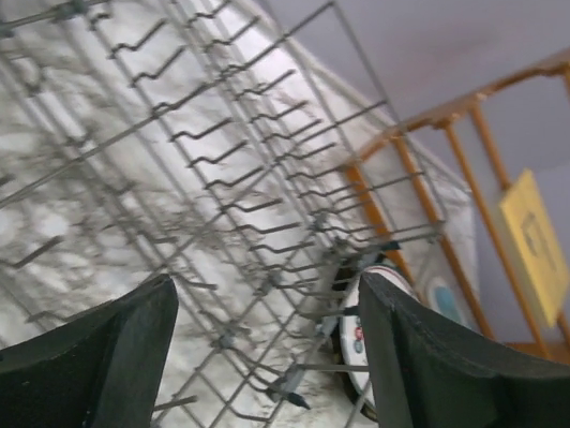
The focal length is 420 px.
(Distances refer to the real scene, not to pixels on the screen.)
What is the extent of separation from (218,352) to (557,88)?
67.2cm

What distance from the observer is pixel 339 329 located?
488 mm

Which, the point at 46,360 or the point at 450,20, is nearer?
the point at 46,360

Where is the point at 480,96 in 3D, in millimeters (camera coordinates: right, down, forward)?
(271, -163, 584)

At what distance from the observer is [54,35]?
0.38 meters

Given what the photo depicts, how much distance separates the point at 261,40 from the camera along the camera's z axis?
58.1 cm

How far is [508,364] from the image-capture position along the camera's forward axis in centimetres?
6.7

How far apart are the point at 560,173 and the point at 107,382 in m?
1.02

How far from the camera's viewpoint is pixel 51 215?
34.0cm

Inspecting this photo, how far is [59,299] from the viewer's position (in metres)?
0.33

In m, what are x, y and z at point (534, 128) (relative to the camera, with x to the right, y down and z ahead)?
(0.466, -0.160, 0.783)

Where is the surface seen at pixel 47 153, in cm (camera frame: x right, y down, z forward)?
(-19.8, -5.0, 35.0)

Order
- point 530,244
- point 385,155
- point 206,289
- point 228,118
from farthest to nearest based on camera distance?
point 385,155
point 530,244
point 228,118
point 206,289

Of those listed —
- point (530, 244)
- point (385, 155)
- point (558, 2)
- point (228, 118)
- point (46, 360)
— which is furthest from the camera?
point (385, 155)

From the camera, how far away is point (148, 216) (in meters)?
0.40

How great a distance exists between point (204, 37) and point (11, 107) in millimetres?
241

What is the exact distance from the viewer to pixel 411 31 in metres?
0.61

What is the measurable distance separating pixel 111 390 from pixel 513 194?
668 millimetres

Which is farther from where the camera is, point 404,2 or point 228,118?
point 404,2

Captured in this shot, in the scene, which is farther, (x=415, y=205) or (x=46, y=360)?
(x=415, y=205)

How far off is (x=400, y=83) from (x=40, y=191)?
56.8 cm

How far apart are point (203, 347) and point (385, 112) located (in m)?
0.53

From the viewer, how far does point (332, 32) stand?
619 millimetres
